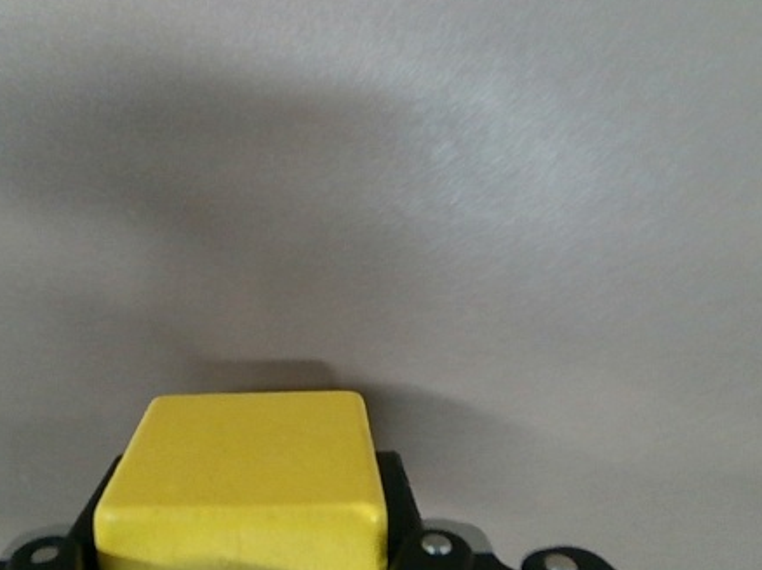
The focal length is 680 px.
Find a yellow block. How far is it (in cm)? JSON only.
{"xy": [240, 516], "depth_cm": 11.1}
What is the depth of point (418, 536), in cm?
11.7
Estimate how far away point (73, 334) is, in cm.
17.2
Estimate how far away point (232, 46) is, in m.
0.160
